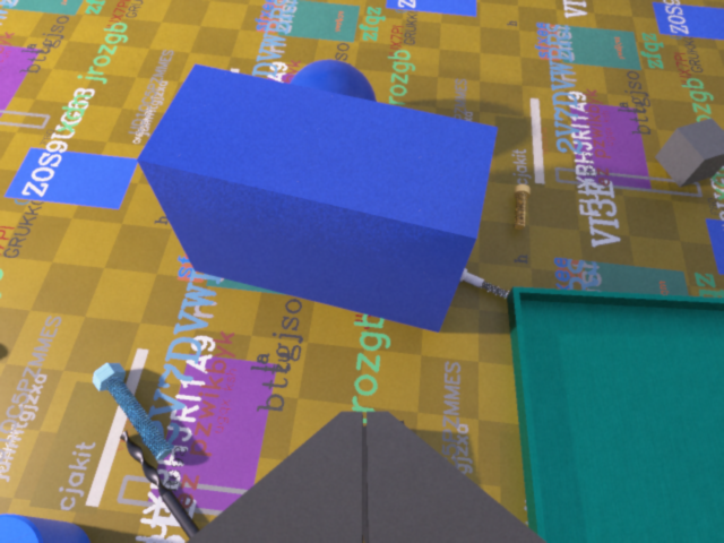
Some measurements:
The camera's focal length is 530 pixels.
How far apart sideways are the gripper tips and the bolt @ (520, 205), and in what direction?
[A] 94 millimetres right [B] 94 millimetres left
A
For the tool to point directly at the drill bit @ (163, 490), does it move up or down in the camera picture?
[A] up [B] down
B
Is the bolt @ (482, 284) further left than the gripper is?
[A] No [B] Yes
A
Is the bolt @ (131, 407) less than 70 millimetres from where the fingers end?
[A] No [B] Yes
A
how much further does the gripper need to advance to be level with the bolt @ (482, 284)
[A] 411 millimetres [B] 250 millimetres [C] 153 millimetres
C
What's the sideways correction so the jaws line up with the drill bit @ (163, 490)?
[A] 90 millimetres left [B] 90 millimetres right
A
